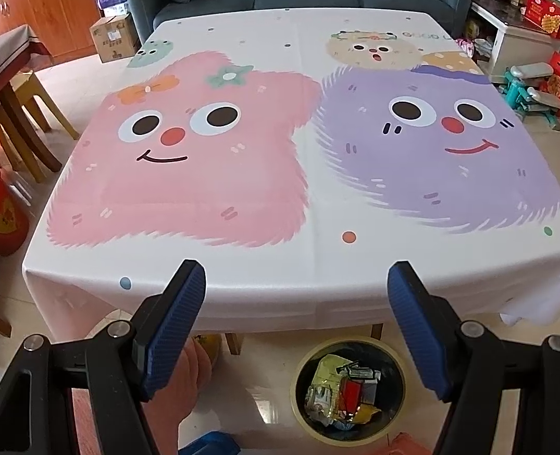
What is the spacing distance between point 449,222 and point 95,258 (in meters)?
0.364

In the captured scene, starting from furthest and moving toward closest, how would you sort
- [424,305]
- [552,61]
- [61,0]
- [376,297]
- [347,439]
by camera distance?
[61,0], [552,61], [347,439], [376,297], [424,305]

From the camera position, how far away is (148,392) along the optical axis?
0.230ft

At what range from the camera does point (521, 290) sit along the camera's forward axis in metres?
0.305

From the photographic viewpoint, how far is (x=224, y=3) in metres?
1.515

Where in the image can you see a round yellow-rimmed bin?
(297,392)

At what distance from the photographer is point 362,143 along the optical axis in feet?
1.181

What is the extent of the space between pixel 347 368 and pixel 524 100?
1.824m

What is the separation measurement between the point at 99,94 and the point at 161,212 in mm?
1874

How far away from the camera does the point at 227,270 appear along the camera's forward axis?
0.285 meters

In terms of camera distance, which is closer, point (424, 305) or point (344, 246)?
point (424, 305)

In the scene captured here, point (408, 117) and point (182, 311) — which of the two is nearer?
point (182, 311)

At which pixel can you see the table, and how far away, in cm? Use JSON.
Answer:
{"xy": [317, 59], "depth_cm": 48.0}

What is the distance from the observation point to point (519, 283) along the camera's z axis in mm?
290

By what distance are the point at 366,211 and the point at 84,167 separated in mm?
358

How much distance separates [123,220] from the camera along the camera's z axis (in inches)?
12.55

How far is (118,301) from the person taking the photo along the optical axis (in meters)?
0.301

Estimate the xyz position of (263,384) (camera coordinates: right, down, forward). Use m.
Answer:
(-0.050, 0.446, 0.830)

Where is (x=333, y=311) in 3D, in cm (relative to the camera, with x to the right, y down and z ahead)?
(4.9, 8.1, 29.6)
